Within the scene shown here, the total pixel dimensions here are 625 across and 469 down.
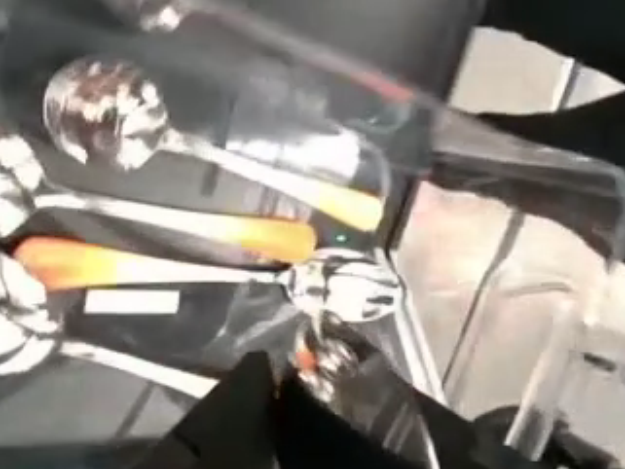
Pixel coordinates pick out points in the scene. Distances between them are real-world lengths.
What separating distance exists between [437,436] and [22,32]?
0.181 metres

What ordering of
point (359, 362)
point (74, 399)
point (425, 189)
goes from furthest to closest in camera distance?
point (425, 189)
point (74, 399)
point (359, 362)

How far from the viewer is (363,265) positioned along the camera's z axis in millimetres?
307

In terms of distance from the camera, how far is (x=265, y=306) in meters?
0.294

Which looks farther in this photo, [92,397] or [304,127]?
[304,127]

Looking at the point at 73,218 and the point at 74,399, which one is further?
the point at 74,399

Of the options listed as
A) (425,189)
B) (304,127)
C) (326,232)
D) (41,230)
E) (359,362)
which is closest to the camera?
(359,362)

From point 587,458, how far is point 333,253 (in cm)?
35.7

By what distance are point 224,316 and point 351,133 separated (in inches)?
4.04

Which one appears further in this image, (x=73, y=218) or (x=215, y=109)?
(x=215, y=109)

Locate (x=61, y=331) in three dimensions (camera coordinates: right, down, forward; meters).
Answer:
(-0.096, 0.037, 0.231)

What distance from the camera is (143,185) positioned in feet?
0.776

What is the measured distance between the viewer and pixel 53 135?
21.0cm

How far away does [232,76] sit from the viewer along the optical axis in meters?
0.249

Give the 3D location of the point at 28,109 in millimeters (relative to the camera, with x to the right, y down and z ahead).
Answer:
(-93, -41, 200)

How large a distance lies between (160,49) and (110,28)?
2.0 centimetres

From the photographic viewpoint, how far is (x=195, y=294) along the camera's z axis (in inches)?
10.51

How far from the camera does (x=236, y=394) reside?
0.084 meters

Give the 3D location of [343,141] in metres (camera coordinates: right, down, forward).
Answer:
(0.013, -0.043, 0.297)

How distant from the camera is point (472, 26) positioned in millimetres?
332

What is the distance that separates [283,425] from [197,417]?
20mm

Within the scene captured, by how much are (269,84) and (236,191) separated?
4.6 centimetres

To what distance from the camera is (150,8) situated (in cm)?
21.9
